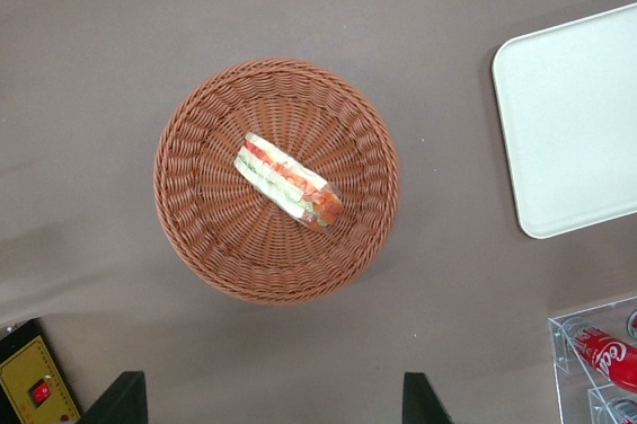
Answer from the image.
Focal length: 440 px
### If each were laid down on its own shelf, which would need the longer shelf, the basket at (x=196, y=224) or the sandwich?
the basket

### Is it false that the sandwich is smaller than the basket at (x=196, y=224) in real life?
no

